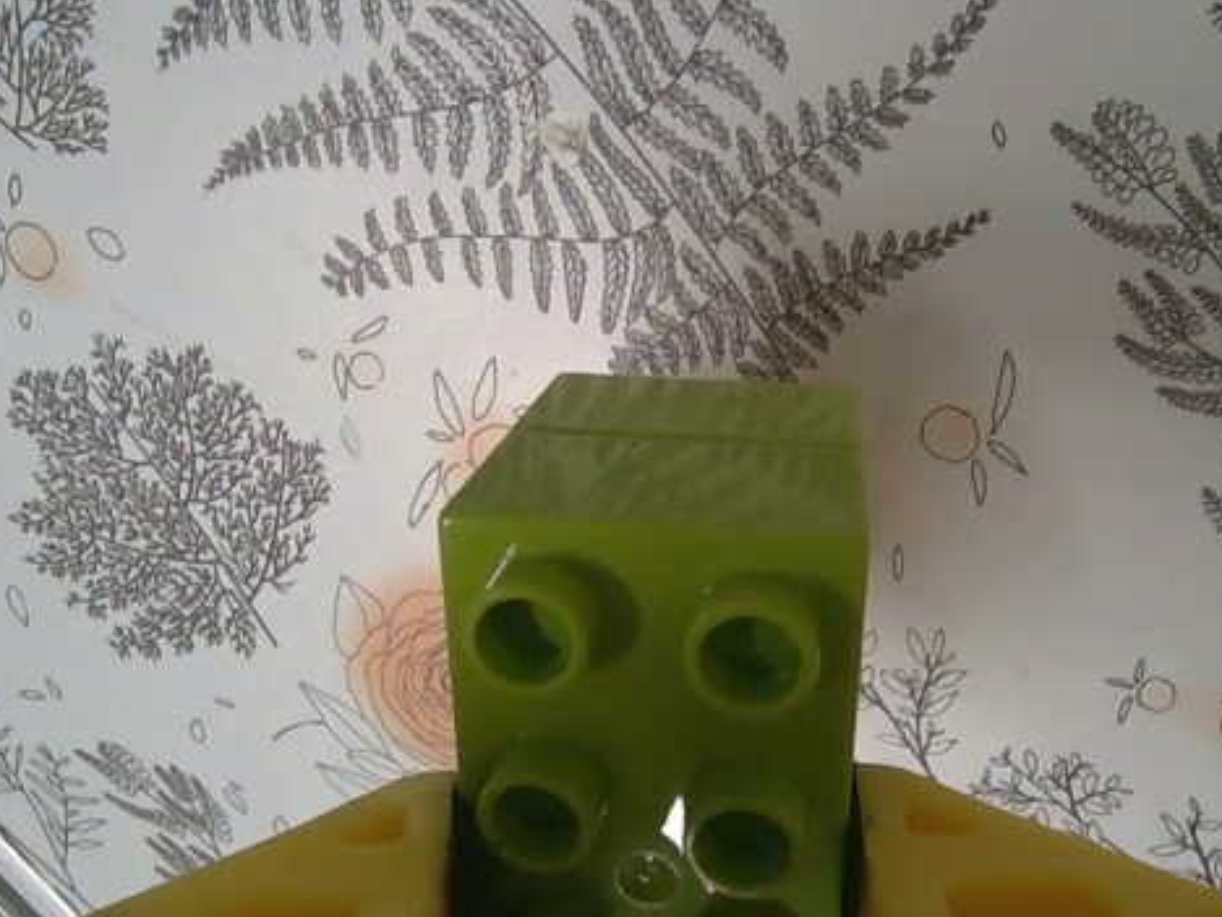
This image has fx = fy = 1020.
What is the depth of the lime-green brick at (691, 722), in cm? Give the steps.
Real size ≈ 3.1 cm
Edges: (458, 722), (852, 722)
Apparent size = 852 − 458 = 394 px
Distance = focal length × real size ÷ apparent size = 1020 × 3.1 ÷ 394 = 8.0 cm
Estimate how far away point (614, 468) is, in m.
0.083
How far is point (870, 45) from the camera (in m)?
0.128
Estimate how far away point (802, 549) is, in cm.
7.3
